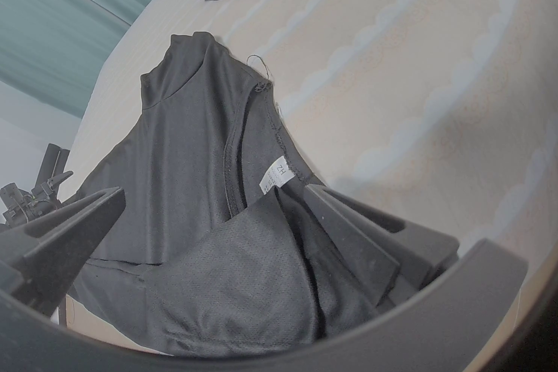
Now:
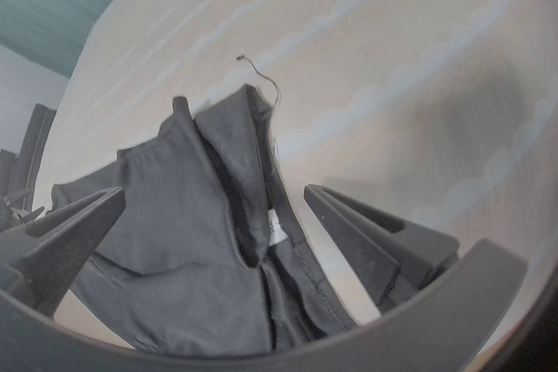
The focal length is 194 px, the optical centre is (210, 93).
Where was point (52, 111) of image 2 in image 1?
[65, 150]
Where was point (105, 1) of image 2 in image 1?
[112, 42]
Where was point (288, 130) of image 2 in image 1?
[285, 95]
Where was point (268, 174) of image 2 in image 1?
[275, 128]
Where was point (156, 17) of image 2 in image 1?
[166, 44]
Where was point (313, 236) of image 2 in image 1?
[322, 168]
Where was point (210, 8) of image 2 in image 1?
[212, 27]
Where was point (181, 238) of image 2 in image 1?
[207, 205]
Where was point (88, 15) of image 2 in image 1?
[96, 56]
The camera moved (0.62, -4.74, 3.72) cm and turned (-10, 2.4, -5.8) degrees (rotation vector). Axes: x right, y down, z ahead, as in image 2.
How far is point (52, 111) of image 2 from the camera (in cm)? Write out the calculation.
In image 1: (65, 150)
Lens distortion: too large to triangulate
Estimated depth ≈ 191.5 cm
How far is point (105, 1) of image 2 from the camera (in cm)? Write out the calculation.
In image 1: (112, 42)
Lens distortion: too large to triangulate
Estimated depth ≈ 154.2 cm
